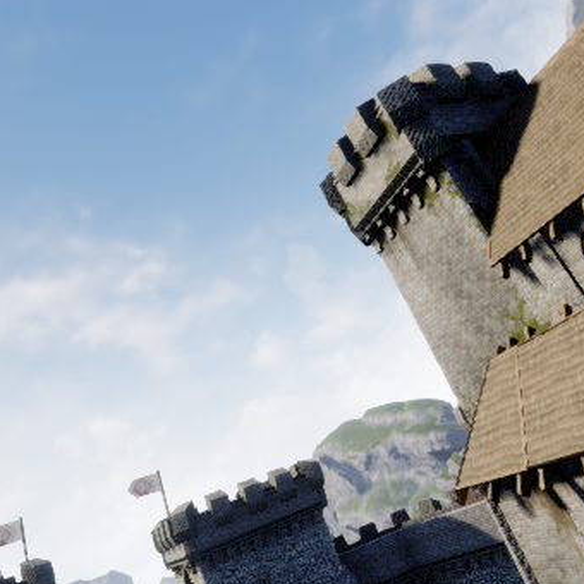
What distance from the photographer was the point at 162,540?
144ft

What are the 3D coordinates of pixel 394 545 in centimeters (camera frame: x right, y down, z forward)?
(751, 1887, 4500)

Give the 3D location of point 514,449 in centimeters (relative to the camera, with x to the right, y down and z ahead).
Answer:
(645, 448, 1744)

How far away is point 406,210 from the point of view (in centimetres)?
2388

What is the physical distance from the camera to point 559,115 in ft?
60.9

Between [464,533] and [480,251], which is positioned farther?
[464,533]

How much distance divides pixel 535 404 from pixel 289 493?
28425 mm

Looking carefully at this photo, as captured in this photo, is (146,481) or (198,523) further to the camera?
(146,481)

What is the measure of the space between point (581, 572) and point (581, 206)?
10190 millimetres

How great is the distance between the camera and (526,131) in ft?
66.4

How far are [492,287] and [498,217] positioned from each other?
2.58 m

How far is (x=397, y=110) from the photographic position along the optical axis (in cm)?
2169

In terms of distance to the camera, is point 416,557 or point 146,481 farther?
point 146,481

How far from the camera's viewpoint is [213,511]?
39.6 m

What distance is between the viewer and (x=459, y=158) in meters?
21.9

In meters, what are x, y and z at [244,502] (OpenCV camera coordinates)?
(-3.56, 14.76, 41.08)

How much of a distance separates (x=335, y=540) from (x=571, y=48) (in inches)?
1645

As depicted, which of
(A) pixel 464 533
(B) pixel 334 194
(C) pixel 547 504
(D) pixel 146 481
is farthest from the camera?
(D) pixel 146 481

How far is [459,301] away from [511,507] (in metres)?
7.45

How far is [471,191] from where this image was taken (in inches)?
836

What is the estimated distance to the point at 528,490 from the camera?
16.9 m

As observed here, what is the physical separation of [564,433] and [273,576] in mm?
30260

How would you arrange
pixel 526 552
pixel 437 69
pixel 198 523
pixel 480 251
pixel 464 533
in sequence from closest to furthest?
pixel 526 552 → pixel 480 251 → pixel 437 69 → pixel 198 523 → pixel 464 533
